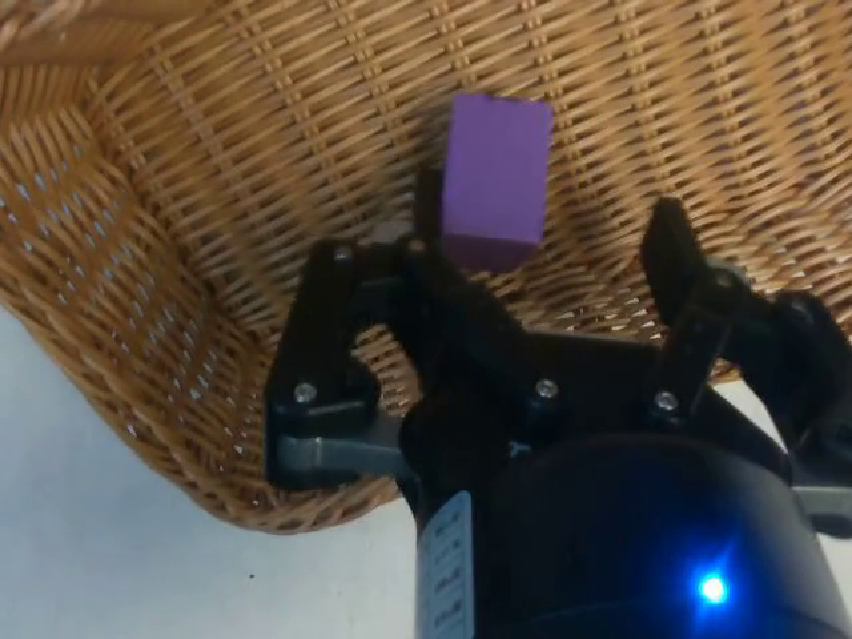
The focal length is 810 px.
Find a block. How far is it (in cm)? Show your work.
Pixel: (495, 177)
Edge pixels: (444, 179), (547, 189)
Span in the image = √((547 - 444)² + (189 - 179)²) = 103 px
True span ≈ 2.9 cm
Distance = focal length × true span / span in the image = 810 × 2.9 / 103 = 22.8 cm
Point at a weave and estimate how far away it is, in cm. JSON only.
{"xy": [200, 199], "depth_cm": 27.0}
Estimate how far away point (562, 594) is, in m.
0.103
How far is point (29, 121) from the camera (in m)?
0.239
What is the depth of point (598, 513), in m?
0.111
